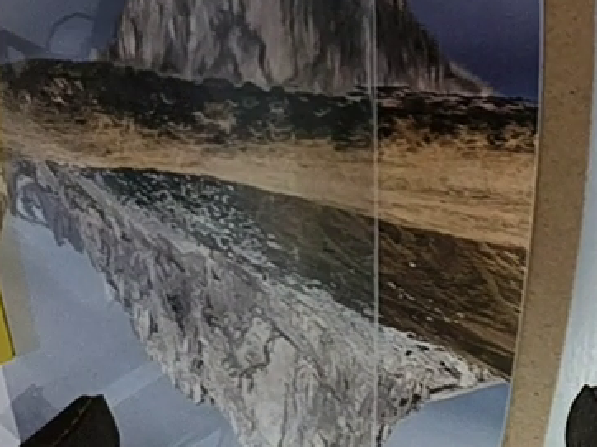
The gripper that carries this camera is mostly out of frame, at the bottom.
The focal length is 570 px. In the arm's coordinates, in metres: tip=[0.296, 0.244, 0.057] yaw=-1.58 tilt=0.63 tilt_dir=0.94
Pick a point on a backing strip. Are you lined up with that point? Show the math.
Backing strip: at (553, 162)
Spot straight below the gripper: (454, 316)
Error right in the image ~ 0.024 m
Error up in the image ~ 0.043 m
Image right, in the arm's axes = (cos(yaw), sin(yaw)) = (cos(-1.58), sin(-1.58)) = (-0.009, -1.000)
Image up, in the arm's axes = (-sin(yaw), cos(yaw)) = (1.000, -0.009)
Move = error right * image right + error up * image up = 0.024 * (-0.009, -1.000) + 0.043 * (1.000, -0.009) = (0.043, -0.024) m
Target = tip + move = (0.296, 0.244) + (0.043, -0.024) = (0.339, 0.220) m
Distance to move = sqrt(0.043**2 + (-0.024)**2) = 0.049 m
Lined up (within 0.02 m)? 0.049 >= 0.02, so no
